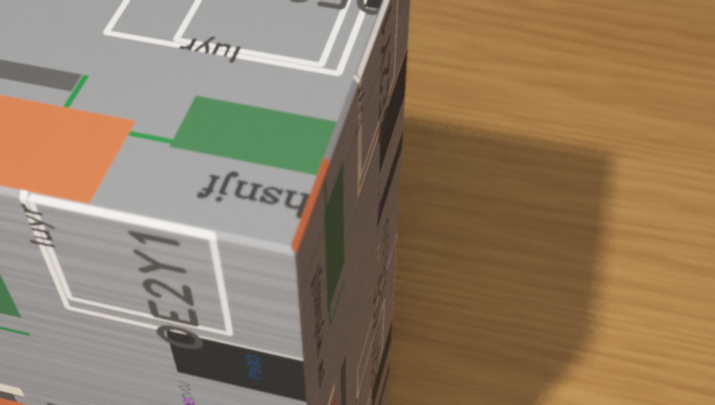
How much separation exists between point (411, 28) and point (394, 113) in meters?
0.254

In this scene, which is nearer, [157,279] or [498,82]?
[157,279]

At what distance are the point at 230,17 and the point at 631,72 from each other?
0.298 meters

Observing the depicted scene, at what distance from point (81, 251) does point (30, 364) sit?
1.66 inches

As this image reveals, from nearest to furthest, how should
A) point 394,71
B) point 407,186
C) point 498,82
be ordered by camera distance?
point 394,71 < point 407,186 < point 498,82

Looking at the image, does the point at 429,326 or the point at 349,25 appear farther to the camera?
the point at 429,326

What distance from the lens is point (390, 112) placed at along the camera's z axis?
17.8cm

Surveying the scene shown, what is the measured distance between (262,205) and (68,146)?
0.095 ft

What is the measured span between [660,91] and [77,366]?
1.012 ft

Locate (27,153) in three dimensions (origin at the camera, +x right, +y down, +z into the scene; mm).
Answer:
(-45, -7, 129)

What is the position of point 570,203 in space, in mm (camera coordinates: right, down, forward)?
(81, 0, 364)

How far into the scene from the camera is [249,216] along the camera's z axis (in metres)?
0.122

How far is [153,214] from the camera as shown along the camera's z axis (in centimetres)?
12.3

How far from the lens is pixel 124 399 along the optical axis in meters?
0.165

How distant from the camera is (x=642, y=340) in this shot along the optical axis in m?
0.325

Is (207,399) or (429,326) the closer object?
(207,399)

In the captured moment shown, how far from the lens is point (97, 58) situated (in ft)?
0.464

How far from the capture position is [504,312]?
0.332 metres

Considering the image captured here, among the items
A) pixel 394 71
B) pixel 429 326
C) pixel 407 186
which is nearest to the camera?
pixel 394 71

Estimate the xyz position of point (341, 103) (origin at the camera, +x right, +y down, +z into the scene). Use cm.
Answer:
(-0.2, -1.4, 13.6)

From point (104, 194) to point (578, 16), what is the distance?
0.347m

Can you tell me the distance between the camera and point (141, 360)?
0.152m

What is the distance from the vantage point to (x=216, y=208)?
0.404 feet
